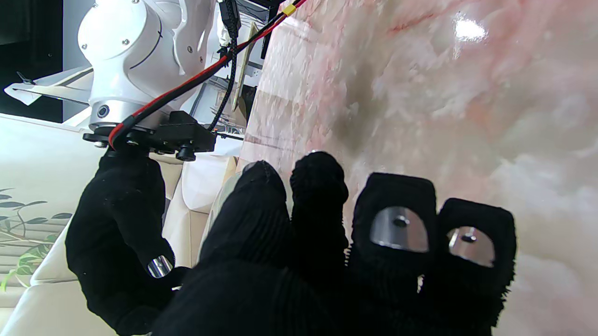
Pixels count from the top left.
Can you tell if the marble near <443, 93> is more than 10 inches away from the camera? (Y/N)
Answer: N.
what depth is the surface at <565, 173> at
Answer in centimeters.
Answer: The surface at <565, 173> sits about 10.2 centimeters away.
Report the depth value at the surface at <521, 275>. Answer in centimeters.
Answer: 10.9 centimeters from the camera.
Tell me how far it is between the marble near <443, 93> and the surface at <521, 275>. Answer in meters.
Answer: About 0.110 meters.
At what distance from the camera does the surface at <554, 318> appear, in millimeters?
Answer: It's about 97 millimeters away.
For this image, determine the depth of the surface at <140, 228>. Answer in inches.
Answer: Estimated at 8.1 inches.
